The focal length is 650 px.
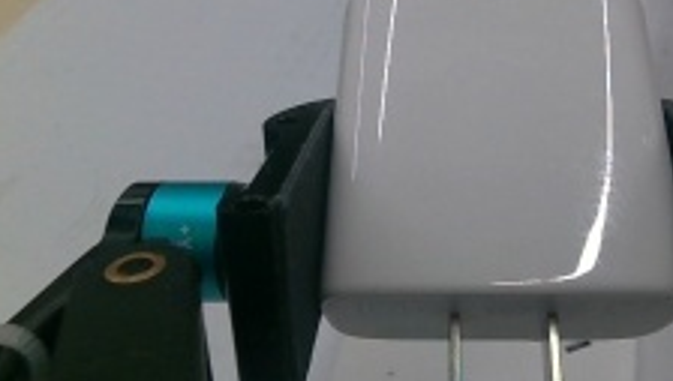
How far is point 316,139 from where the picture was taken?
93 mm

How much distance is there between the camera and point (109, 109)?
34.2 cm

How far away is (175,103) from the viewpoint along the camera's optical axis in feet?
1.087

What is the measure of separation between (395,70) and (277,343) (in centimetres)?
4.3

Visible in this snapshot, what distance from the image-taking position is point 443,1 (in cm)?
10.3

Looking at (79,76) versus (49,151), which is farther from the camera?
(79,76)

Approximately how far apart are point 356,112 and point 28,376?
51 mm

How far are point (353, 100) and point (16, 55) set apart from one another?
1.137 feet

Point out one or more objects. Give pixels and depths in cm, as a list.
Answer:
- charger (497, 157): 8.9 cm

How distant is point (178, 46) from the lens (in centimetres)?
35.7

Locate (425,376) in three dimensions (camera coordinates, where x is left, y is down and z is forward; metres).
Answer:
(-0.026, 0.054, 0.191)

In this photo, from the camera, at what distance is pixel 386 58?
10.0 centimetres

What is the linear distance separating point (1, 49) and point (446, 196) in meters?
0.375

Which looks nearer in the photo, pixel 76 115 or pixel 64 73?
pixel 76 115

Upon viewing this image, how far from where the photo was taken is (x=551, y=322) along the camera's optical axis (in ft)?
0.276

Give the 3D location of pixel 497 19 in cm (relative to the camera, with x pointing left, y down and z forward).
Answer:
(-2.5, -2.7, 9.9)

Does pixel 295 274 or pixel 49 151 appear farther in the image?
pixel 49 151

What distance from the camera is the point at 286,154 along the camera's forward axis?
0.087 metres
